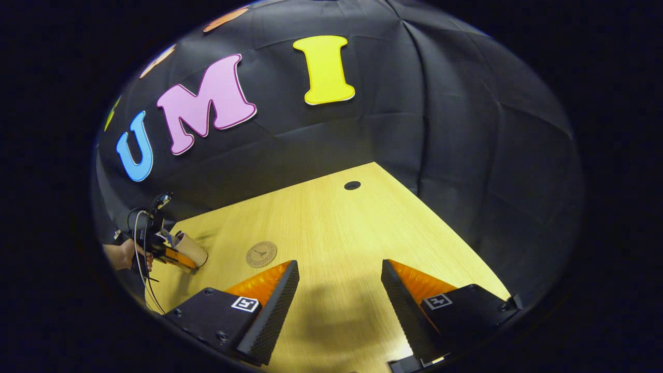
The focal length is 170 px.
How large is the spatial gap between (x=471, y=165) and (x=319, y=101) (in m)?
0.541

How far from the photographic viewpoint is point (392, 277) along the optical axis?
4.15 inches

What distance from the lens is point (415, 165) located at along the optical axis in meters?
0.583

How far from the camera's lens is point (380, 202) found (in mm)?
412

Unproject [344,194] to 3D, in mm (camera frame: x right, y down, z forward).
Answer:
(33, 10, 487)

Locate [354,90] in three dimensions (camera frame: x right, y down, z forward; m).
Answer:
(0.068, -0.368, 0.441)

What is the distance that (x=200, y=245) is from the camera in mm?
393

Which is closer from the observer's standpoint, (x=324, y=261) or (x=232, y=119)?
(x=324, y=261)

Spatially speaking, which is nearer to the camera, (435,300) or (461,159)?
(435,300)

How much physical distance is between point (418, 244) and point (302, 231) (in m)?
0.261

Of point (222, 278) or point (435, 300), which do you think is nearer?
point (435, 300)

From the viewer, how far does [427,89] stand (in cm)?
40.0

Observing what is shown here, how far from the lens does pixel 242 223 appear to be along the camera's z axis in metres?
0.469

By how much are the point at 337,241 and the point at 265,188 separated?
1.321 ft

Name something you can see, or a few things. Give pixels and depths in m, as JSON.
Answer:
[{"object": "bare wood-grain counter", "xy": [336, 233], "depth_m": 0.355}]

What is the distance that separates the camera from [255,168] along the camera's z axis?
54.4 cm

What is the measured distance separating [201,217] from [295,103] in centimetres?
66.8

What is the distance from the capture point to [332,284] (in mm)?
243
